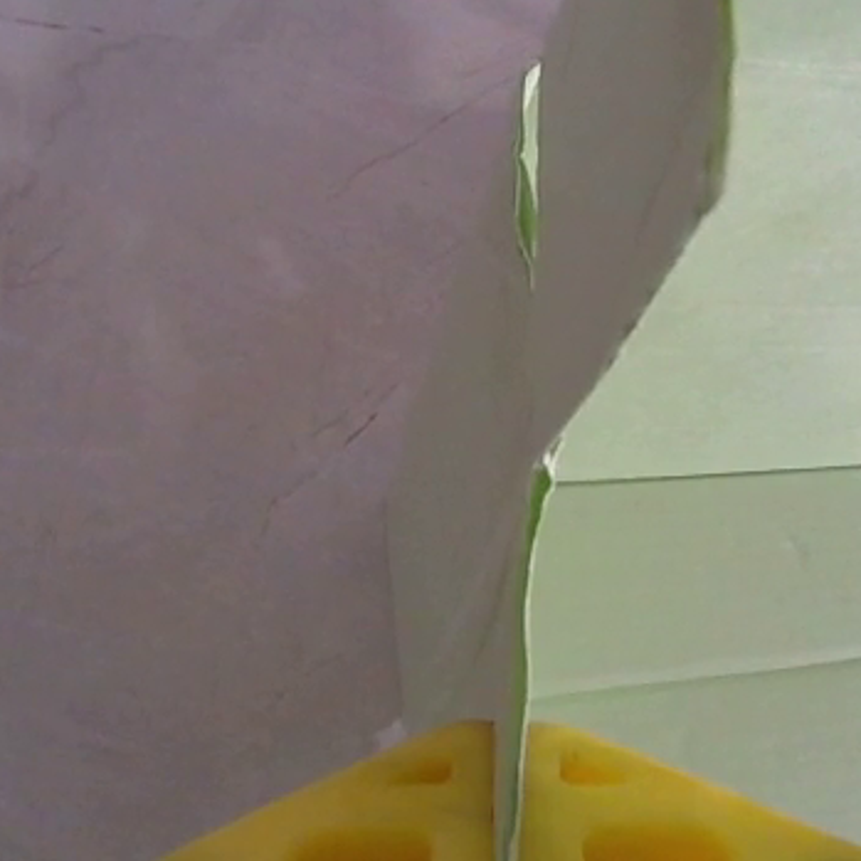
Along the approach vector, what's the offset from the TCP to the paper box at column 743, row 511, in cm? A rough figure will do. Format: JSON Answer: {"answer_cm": 10}
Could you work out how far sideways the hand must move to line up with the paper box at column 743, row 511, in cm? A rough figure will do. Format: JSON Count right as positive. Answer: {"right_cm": 5}
